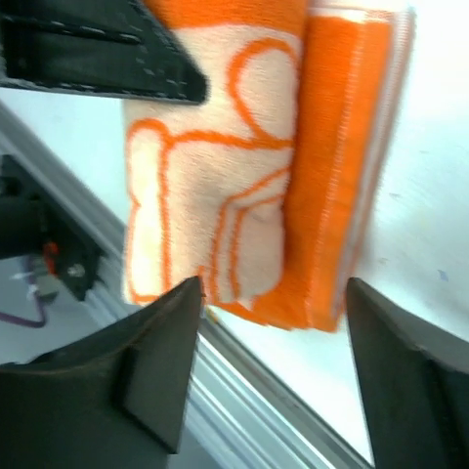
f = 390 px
| the towel at pixel [208, 165] distance along gripper axis | 5.1 cm |
| fingertip-to-towel at pixel [208, 165] lateral offset | left by 2.8 cm |
